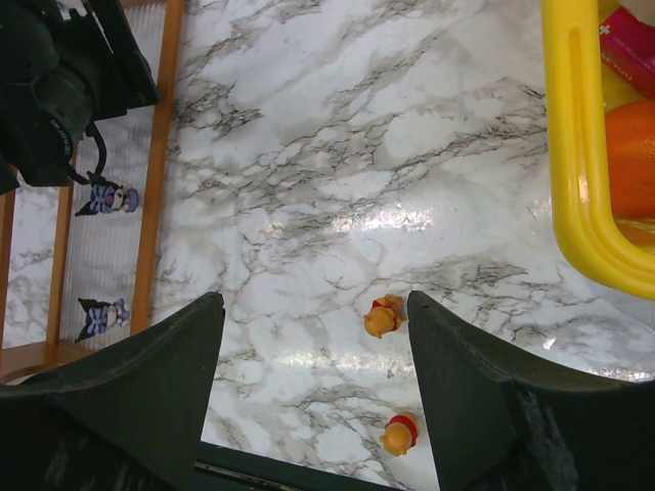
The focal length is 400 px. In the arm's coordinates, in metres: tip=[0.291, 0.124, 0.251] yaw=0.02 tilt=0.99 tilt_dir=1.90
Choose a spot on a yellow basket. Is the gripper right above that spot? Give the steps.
Yellow basket: at (610, 251)
Where the gripper would land: (435, 280)
Error right in the picture ≈ 0.092 m
Error up in the picture ≈ 0.015 m
Picture right, in the arm's axes = (cos(yaw), sin(yaw)) = (cos(0.02), sin(0.02)) = (1.000, 0.020)
Picture up, in the arm's axes = (-sin(yaw), cos(yaw)) = (-0.020, 1.000)
Move = error right × picture right + error up × picture up = 0.092 × (1.000, 0.020) + 0.015 × (-0.020, 1.000) = (0.092, 0.017) m
Target = tip + move = (0.291, 0.124) + (0.092, 0.017) = (0.383, 0.141) m
Distance to move = √(0.092² + 0.017²) = 0.094 m
Lined up (within 0.02 m)? 0.094 ≥ 0.02, so no
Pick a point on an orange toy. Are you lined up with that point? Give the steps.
Orange toy: at (401, 430)
Where the gripper would land: (435, 280)
Error right in the picture ≈ -0.026 m
Error up in the picture ≈ -0.128 m
Picture right, in the arm's axes = (cos(yaw), sin(yaw)) = (cos(0.02), sin(0.02)) = (1.000, 0.020)
Picture up, in the arm's axes = (-sin(yaw), cos(yaw)) = (-0.020, 1.000)
Move = error right × picture right + error up × picture up = -0.026 × (1.000, 0.020) + (-0.128) × (-0.020, 1.000) = (-0.023, -0.129) m
Target = tip + move = (0.291, 0.124) + (-0.023, -0.129) = (0.268, -0.005) m
Distance to move = √((-0.023)² + (-0.129)²) = 0.131 m
Lined up (within 0.02 m)? 0.131 ≥ 0.02, so no
